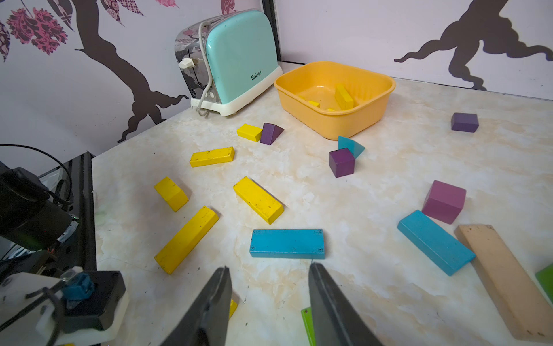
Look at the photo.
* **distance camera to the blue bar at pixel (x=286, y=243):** 24 centimetres
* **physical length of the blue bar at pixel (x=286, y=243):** 9 centimetres
